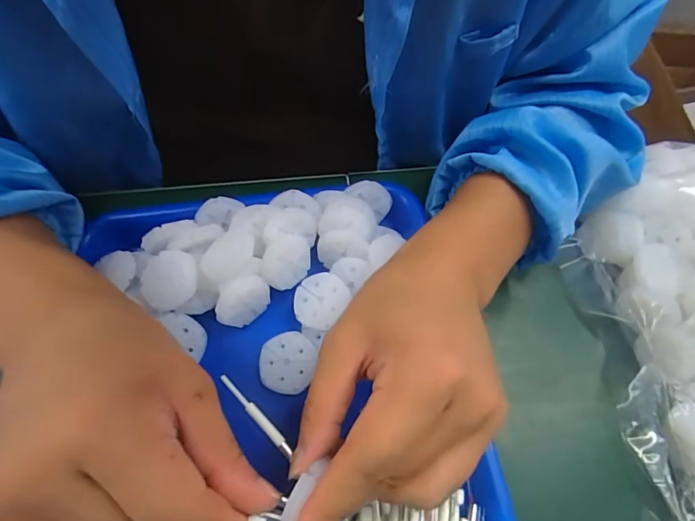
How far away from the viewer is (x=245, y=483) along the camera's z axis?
183 millimetres

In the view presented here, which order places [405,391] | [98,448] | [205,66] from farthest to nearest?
1. [205,66]
2. [405,391]
3. [98,448]

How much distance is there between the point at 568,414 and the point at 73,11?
380 mm

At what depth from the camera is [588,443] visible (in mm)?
286

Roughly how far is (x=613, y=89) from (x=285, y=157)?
0.846ft

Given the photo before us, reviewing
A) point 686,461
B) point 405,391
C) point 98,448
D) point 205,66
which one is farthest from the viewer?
point 205,66

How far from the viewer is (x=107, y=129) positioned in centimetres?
30.8

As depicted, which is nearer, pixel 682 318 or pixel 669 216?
pixel 682 318

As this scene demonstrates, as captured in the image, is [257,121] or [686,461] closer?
[686,461]

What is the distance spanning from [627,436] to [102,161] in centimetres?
41.5

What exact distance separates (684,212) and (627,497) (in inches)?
7.79

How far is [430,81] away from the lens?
289 mm

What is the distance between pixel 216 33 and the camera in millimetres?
343

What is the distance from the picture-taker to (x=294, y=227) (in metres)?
0.298

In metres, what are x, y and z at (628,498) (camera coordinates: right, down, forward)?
(0.170, 0.144, 0.263)

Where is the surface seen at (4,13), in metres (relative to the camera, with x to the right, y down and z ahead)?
(-0.179, -0.129, 0.227)

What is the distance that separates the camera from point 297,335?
0.937 ft

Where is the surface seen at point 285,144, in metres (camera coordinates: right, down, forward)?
(-0.056, -0.105, 0.394)

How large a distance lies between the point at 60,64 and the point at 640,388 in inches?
16.24

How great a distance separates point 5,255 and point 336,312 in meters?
0.182

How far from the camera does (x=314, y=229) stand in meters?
0.307

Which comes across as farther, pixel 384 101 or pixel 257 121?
pixel 257 121

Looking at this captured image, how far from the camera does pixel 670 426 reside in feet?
0.872
